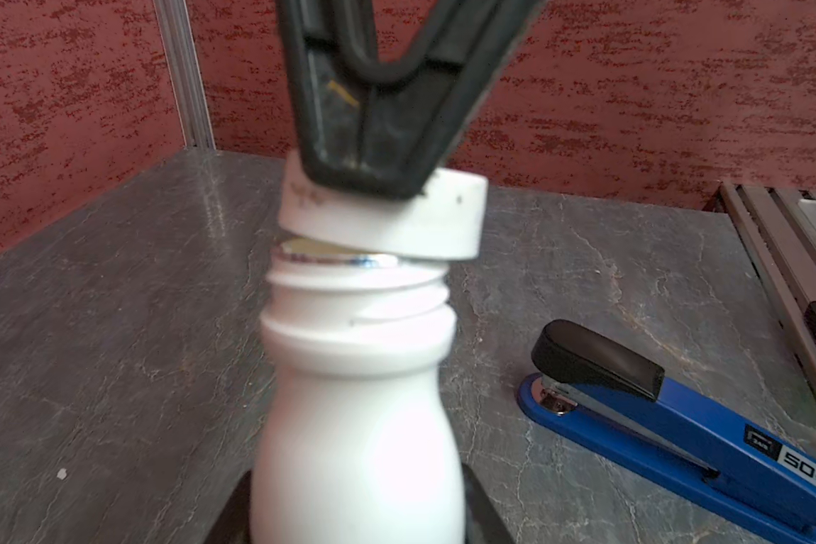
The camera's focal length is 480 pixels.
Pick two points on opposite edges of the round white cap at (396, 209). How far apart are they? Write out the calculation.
Real span ≈ 2.9 cm
Edges: (282, 196), (483, 219)
Span in the image = √((483 - 282)² + (219 - 196)²) = 202 px
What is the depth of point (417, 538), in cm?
6.4
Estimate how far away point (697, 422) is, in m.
0.245
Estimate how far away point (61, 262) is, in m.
0.490
